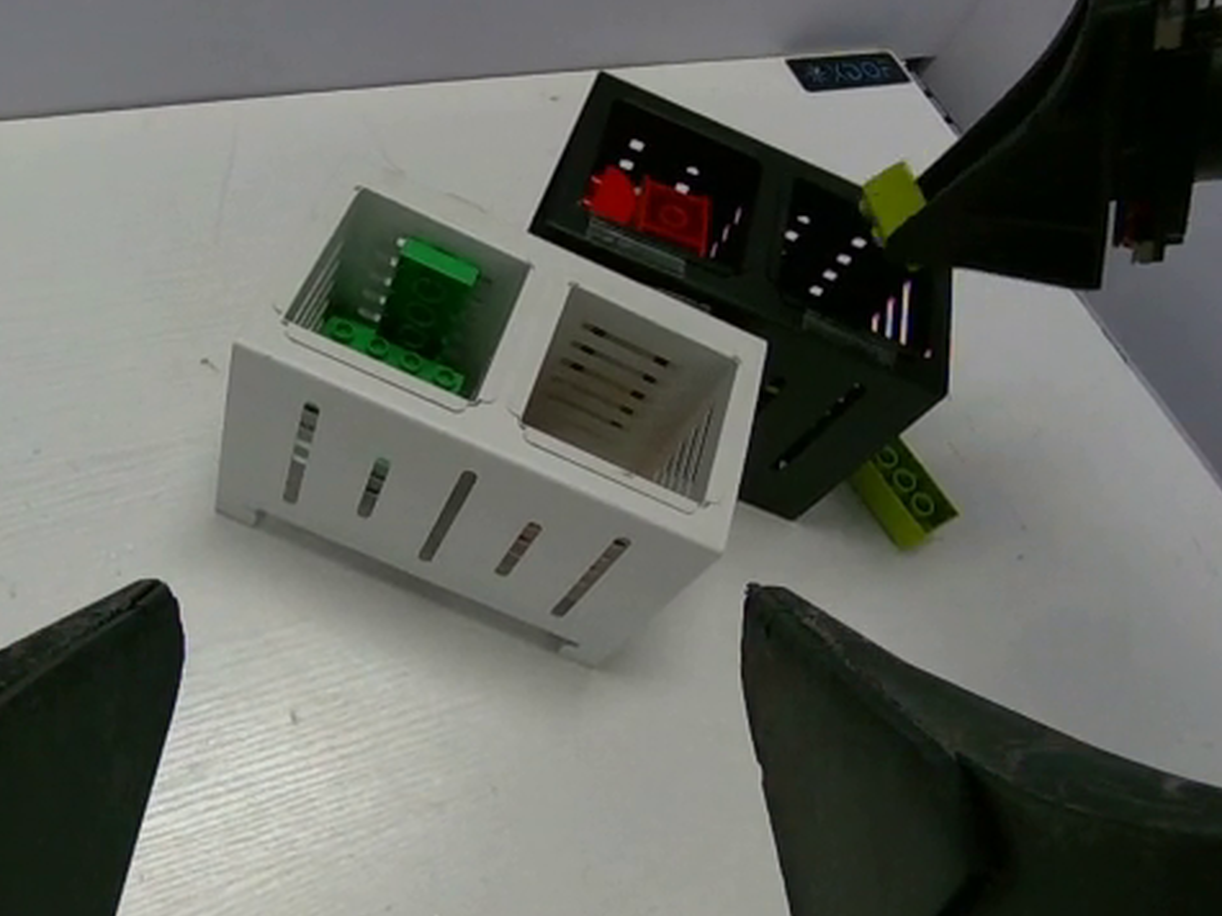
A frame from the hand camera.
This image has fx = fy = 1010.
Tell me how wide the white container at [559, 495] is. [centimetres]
18.4

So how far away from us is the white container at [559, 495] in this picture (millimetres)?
364

